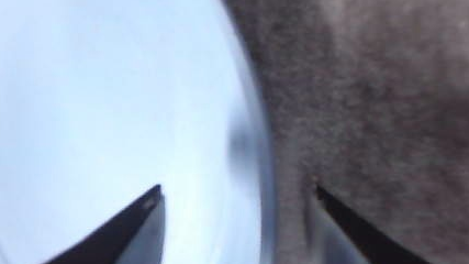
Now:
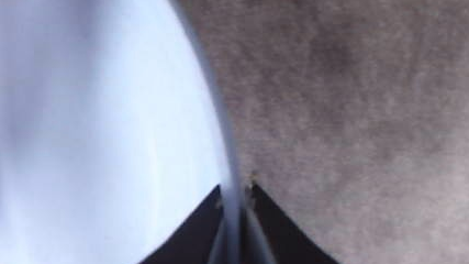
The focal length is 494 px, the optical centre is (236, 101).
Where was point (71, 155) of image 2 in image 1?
out of view
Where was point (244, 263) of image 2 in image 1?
on the gripper
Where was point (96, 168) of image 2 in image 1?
out of view
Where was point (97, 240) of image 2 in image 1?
out of view
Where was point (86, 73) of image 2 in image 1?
out of view
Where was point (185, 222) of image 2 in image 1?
on the gripper
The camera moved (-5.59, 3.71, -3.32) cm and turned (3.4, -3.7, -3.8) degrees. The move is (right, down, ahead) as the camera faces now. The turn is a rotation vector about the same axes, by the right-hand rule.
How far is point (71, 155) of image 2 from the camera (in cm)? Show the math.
Match in image 1: out of view, so can't triangulate
Estimated depth ≈ 18.5 cm
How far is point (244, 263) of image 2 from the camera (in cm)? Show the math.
Match in image 1: it moves with the camera, so can't triangulate
Estimated depth ≈ 11.9 cm
